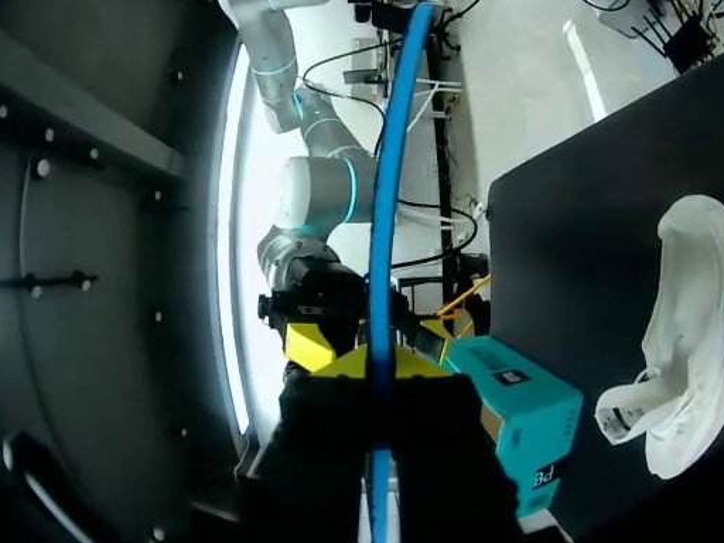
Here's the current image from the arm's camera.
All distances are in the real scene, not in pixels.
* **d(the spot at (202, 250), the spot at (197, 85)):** 2.08 meters
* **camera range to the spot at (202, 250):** 2.90 meters
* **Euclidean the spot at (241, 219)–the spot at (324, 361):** 3.32 meters
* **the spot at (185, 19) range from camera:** 2.31 meters
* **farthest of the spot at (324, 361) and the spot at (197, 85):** The spot at (197, 85)
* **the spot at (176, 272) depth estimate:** 2.89 meters
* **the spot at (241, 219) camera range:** 3.14 meters
